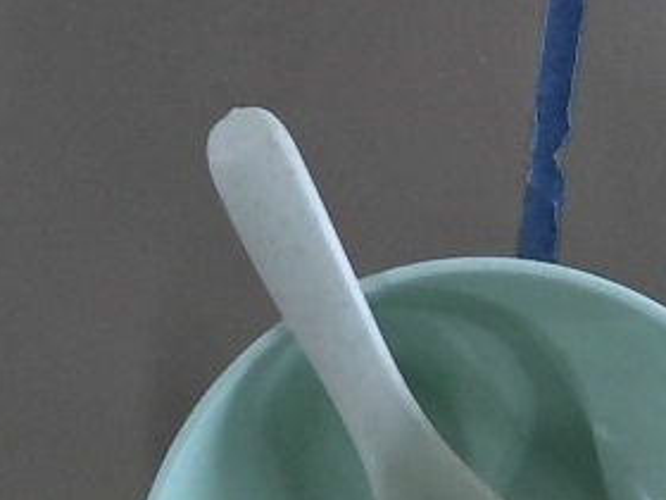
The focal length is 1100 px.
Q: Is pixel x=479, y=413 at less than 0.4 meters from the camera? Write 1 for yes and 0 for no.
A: 1
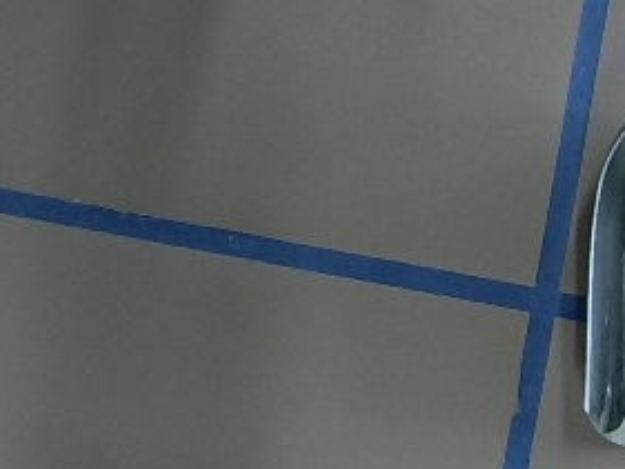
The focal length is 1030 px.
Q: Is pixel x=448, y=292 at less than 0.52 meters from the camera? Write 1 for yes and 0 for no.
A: 1
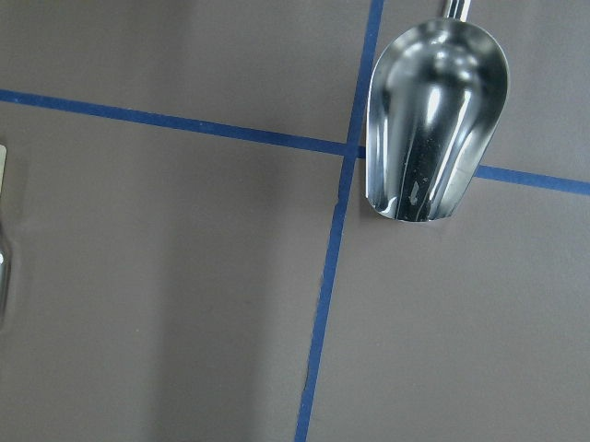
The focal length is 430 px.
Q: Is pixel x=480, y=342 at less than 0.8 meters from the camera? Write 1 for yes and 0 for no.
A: 1
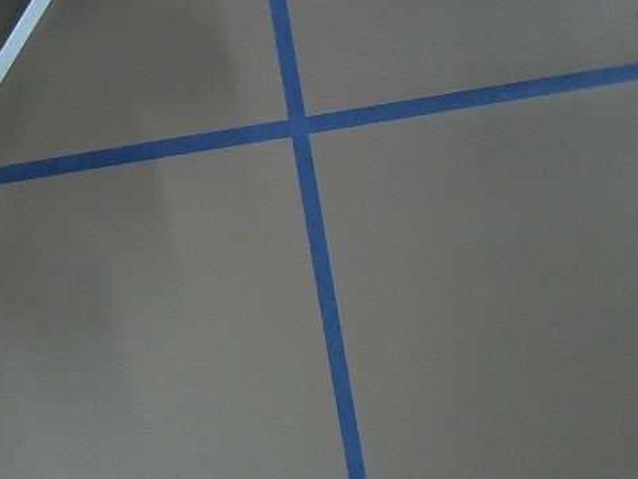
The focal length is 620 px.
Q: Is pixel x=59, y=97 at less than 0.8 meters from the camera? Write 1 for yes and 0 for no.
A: 1
